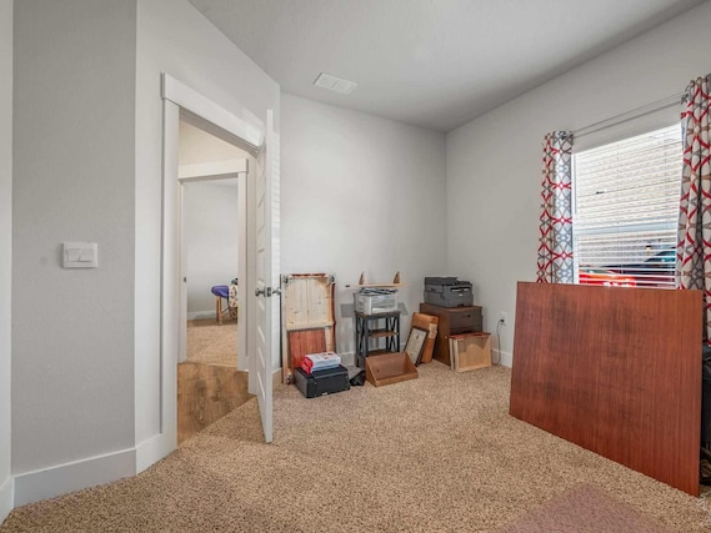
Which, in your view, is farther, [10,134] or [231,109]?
[231,109]

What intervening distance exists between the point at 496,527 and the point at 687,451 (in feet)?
3.19

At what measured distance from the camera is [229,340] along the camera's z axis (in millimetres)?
4644

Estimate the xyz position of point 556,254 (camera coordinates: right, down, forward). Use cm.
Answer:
(165, -10, 271)

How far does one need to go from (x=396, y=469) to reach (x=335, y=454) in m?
0.34

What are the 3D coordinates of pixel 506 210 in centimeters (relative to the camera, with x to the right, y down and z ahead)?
(149, -55, 326)

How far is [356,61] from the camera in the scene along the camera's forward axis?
8.56 ft

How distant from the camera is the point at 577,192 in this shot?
8.92ft

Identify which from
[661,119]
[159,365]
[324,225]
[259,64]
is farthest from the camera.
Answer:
[324,225]

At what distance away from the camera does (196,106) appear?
201 centimetres

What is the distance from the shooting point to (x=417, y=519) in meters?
1.33

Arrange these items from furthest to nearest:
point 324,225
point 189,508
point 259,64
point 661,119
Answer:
point 324,225, point 259,64, point 661,119, point 189,508

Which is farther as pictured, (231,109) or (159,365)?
(231,109)

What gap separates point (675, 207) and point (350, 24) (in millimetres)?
2423

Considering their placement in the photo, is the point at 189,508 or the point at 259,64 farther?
the point at 259,64

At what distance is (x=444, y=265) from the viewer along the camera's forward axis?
4014 mm

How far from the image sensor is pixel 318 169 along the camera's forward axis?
3.26 m

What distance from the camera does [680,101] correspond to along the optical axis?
2048mm

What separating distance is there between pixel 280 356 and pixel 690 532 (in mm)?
2656

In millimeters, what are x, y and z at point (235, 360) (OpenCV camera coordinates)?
(-1286, 1009, 3690)

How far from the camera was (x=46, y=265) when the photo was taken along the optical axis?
5.03ft

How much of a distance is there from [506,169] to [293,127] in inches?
82.3

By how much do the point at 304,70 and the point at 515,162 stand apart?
2.08 m
